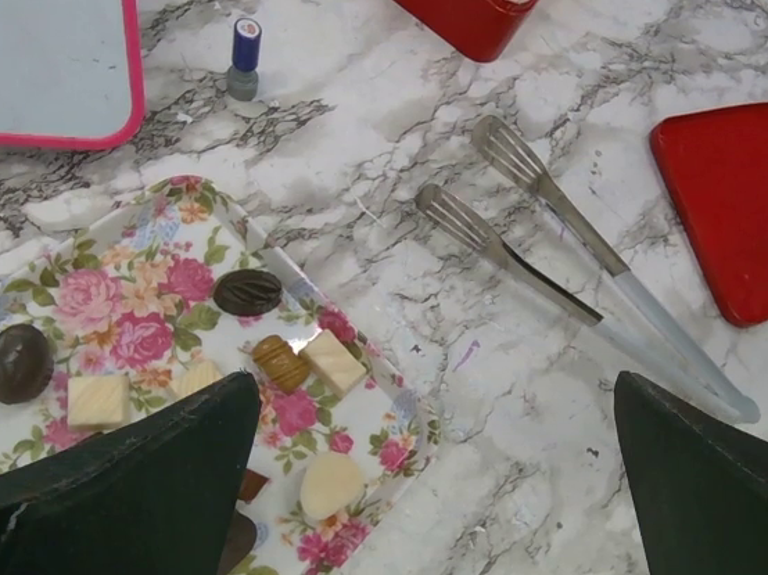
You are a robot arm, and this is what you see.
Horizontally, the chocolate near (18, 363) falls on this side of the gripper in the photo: left
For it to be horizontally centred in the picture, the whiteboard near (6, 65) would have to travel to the right.
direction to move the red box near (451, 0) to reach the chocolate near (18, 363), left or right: left
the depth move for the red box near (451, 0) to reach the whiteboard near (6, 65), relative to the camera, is closer
